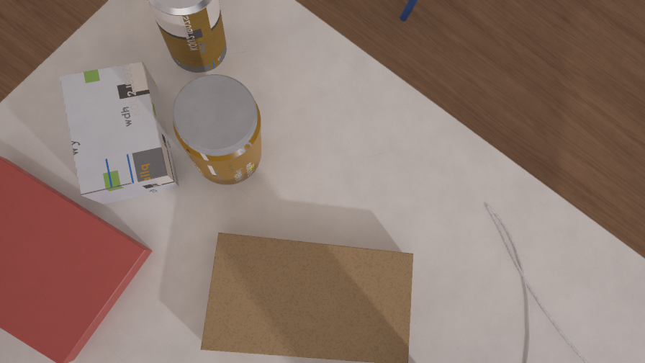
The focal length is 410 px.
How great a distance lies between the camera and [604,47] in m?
1.664

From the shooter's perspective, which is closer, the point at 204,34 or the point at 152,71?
the point at 204,34

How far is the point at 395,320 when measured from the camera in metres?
0.427

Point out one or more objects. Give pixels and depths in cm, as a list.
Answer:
- jar [219, 127]: 34.2 cm
- box [309, 300]: 41.9 cm

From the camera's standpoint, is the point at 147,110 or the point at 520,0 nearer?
the point at 147,110

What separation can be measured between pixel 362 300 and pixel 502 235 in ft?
0.649

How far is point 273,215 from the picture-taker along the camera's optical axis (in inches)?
18.25

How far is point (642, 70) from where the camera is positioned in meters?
1.667

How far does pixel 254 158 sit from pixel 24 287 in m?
0.249

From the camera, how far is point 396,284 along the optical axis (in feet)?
1.427

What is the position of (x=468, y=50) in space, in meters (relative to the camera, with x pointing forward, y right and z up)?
(1.571, 0.563, 0.505)

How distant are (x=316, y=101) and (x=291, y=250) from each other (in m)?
0.186

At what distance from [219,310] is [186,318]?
5.0 centimetres

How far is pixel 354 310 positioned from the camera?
1.389 feet

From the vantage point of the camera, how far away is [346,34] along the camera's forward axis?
1511mm

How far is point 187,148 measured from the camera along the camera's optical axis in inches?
13.89

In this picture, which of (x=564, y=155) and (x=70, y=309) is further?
(x=564, y=155)

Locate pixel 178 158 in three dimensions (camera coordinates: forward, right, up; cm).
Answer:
(46.2, -16.3, 2.6)
